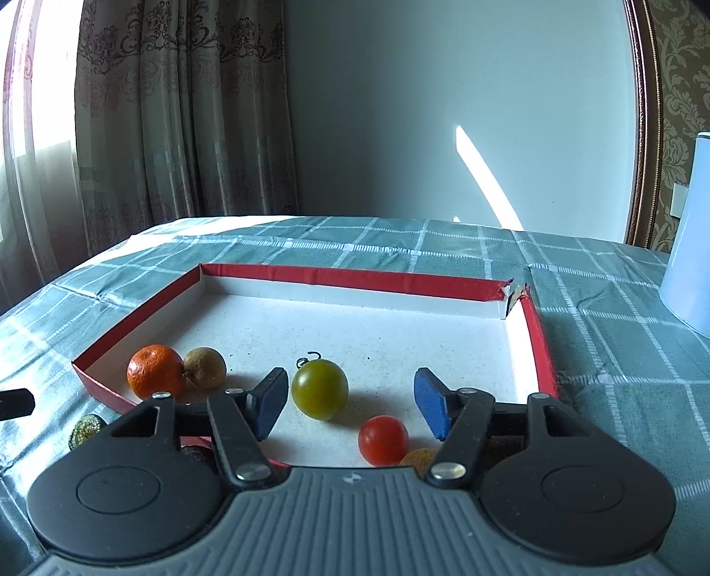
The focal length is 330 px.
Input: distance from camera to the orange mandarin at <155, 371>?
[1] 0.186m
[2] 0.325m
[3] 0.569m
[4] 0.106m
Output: 1
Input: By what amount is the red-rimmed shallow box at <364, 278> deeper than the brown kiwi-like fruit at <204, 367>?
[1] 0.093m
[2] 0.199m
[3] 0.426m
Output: 1
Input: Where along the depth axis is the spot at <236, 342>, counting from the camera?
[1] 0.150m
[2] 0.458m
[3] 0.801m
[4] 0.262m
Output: 4
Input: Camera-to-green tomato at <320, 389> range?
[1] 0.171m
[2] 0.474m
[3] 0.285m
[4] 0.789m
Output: 1
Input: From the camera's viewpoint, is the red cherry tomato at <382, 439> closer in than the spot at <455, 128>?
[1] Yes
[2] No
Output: 1
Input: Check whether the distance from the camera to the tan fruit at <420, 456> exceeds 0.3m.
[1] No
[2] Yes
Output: 1
